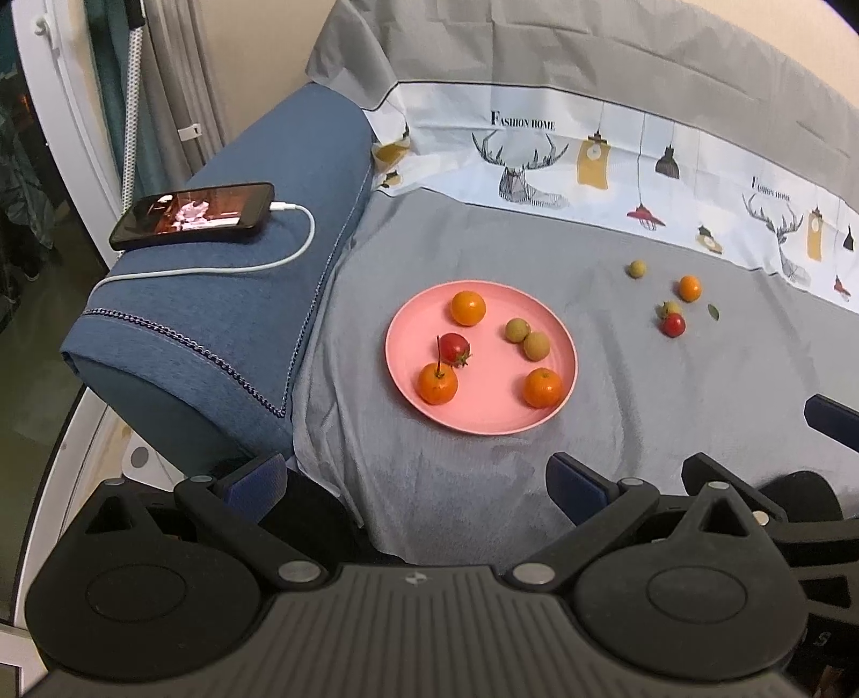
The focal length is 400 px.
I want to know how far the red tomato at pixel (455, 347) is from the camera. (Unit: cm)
40.3 cm
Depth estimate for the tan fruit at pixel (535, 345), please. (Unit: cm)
41.4 cm
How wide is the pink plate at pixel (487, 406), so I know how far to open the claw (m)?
0.200 m
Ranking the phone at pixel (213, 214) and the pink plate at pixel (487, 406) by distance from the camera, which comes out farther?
The pink plate
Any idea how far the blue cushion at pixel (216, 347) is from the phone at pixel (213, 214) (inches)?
5.2 in
